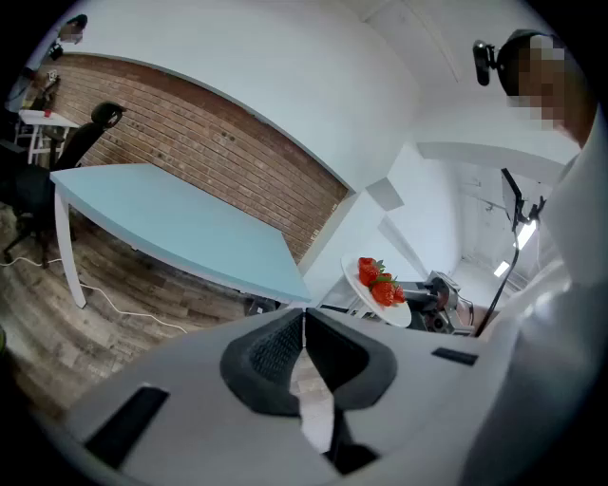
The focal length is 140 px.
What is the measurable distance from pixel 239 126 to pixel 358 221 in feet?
4.099

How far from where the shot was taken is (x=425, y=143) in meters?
1.164

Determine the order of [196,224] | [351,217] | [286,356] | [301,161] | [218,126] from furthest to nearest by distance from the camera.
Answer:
[351,217]
[301,161]
[218,126]
[196,224]
[286,356]

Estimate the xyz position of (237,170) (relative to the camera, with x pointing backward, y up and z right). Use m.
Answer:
(-0.942, 0.522, -0.493)

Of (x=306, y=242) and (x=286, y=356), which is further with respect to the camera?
(x=306, y=242)

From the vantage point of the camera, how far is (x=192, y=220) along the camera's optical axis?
1.603 feet

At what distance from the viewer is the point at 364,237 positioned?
1.422 m

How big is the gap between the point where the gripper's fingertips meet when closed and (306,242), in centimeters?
134.9

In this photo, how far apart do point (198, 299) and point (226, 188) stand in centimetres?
90.3

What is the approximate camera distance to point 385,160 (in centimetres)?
116.8

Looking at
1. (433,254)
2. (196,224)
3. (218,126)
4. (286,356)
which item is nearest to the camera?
(286,356)

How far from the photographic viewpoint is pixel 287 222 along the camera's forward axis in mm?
1288

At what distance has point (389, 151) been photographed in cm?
113.0

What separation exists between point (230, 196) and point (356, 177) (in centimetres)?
106.5

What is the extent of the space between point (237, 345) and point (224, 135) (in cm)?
119.5

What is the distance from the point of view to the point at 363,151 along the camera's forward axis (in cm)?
107.4

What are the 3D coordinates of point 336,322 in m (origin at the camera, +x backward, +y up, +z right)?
(-0.084, -0.053, 0.021)

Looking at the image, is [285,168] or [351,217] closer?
[285,168]

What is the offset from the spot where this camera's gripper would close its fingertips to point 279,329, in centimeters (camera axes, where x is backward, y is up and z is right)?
(3.5, 0.2, -2.2)

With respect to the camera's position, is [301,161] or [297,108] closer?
[297,108]

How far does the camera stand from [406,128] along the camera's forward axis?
1075mm

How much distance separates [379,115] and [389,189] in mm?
711

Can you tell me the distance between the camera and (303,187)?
119.5cm

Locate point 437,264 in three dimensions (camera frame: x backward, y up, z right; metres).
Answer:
(-2.291, -0.479, 2.701)

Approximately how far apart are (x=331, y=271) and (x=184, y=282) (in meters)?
1.362

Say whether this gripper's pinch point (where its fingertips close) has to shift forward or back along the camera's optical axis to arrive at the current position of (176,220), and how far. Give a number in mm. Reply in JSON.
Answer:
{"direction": "forward", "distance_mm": 300}

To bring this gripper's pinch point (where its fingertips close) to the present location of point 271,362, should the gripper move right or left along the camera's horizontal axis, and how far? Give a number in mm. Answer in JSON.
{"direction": "left", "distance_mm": 27}
